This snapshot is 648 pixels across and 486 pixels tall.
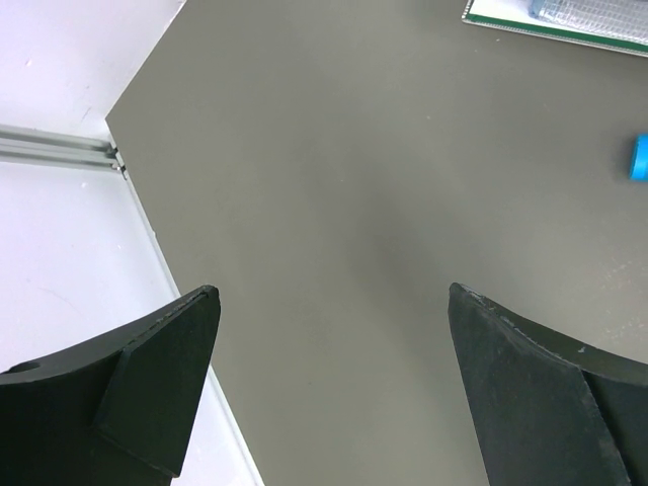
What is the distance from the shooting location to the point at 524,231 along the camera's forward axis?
26.1 centimetres

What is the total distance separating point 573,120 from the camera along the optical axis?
24.3cm

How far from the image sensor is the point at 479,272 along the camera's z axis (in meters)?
0.277

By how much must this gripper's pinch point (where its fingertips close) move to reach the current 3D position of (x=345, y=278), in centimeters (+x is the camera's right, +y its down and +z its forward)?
(1.3, 1.0, 18.3)

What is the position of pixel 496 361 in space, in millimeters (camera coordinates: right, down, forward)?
(44, 31, 104)

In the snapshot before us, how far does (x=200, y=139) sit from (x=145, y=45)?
13.6 cm

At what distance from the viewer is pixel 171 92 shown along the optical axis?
43.3 centimetres

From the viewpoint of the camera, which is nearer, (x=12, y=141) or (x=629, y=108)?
(x=629, y=108)

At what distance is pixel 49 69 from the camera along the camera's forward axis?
409 mm

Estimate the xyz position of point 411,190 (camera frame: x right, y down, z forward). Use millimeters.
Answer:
(62, -40, 299)

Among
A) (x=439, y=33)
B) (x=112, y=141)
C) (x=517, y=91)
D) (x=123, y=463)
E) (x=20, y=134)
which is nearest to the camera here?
(x=123, y=463)

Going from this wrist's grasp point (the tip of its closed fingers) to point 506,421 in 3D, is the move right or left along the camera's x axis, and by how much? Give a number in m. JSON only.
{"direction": "right", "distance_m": 0.044}

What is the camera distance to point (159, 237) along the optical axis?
0.455 m

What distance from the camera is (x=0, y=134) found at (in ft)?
1.419

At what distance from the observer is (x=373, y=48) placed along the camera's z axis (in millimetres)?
309

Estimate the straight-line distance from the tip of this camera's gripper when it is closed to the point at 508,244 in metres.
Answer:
0.169

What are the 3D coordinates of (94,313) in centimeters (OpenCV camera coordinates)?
(-25.6, 7.6, 42.8)

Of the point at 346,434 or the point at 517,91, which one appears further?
the point at 346,434

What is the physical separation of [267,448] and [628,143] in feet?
1.262

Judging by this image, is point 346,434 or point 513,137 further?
point 346,434

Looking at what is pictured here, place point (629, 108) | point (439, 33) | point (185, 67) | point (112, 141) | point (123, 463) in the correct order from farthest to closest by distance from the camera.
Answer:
point (112, 141)
point (185, 67)
point (439, 33)
point (629, 108)
point (123, 463)

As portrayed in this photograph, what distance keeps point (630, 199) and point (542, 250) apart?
55 mm

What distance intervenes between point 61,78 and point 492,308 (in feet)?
1.639

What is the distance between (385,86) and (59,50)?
1.113 ft

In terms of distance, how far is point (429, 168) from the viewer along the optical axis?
0.291m

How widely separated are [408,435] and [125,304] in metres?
0.346

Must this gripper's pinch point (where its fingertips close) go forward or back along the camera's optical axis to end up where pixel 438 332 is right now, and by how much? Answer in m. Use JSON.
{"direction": "forward", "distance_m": 0.144}
